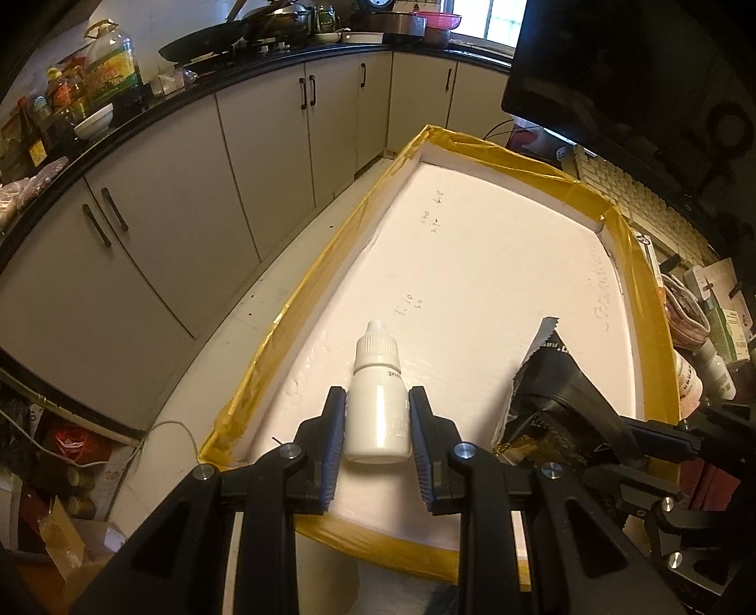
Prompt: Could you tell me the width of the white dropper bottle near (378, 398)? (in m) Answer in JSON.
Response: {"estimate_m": 0.024}

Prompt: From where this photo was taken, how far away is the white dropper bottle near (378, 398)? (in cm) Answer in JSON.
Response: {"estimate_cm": 10.7}

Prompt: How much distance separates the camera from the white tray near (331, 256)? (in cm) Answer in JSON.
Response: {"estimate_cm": 14.1}

